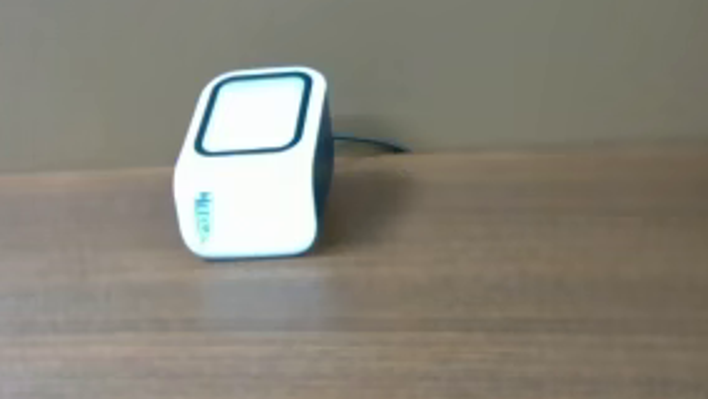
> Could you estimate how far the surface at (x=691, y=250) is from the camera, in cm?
That's 46.4 centimetres.
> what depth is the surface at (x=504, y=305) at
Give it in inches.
Maybe 17.5 inches.
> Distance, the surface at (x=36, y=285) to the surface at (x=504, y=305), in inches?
I'd say 11.8 inches.
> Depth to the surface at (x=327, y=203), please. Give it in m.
Roughly 0.586 metres from the viewpoint.
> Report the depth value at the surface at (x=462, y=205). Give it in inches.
21.7 inches, roughly.
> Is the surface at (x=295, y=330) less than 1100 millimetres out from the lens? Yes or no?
yes
